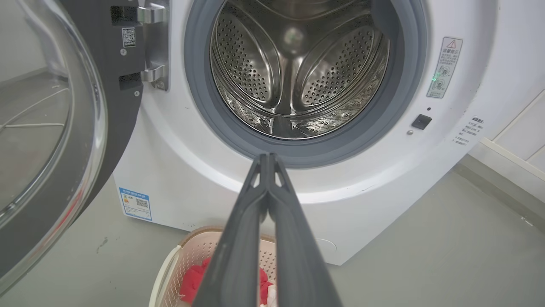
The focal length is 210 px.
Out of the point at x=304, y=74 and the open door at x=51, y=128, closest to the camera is the open door at x=51, y=128.
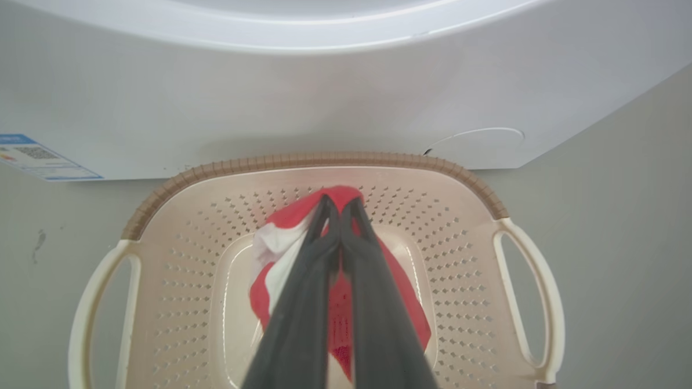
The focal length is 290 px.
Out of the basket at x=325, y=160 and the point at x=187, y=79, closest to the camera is the point at x=187, y=79.
